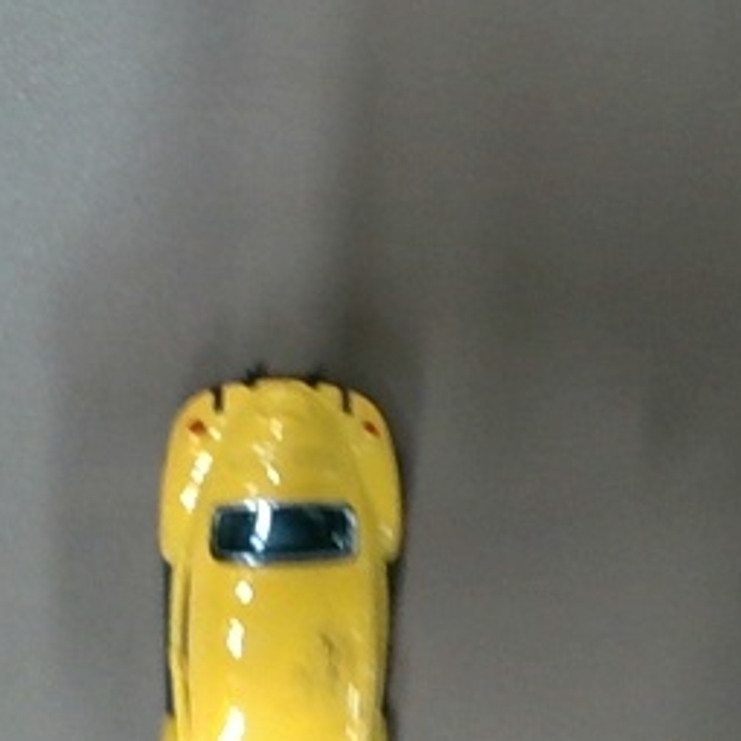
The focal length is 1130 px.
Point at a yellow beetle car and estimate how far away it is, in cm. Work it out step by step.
Position in the image: (280, 486)
Opposite edges: (167, 621), (387, 621)
Apparent span = 387 − 167 = 220 px
Real span ≈ 4.1 cm
Distance = focal length × real span / apparent span = 1130 × 4.1 / 220 = 21.1 cm
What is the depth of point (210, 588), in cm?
19.7
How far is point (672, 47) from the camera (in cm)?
21.4
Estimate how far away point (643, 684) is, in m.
0.253
